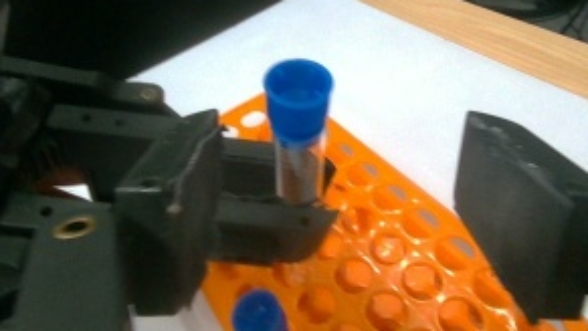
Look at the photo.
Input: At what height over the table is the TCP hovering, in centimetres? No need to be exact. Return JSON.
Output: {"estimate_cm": 16}
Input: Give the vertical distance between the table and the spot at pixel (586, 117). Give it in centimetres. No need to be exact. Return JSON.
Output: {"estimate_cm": 0}
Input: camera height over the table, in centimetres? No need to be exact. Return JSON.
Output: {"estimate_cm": 24}
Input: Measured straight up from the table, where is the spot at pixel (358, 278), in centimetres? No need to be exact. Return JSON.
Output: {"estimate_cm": 5}
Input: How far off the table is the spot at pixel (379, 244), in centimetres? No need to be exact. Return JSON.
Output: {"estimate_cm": 5}
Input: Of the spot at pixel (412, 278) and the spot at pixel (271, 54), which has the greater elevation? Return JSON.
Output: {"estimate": "spot at pixel (412, 278)"}
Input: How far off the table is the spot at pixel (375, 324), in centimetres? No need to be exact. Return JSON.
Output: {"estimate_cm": 5}
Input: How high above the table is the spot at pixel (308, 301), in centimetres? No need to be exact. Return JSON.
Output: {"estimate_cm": 5}
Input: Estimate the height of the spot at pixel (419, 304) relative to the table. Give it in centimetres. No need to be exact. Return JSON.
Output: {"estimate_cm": 5}
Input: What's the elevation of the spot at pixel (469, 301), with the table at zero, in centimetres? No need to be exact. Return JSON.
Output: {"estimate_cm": 5}
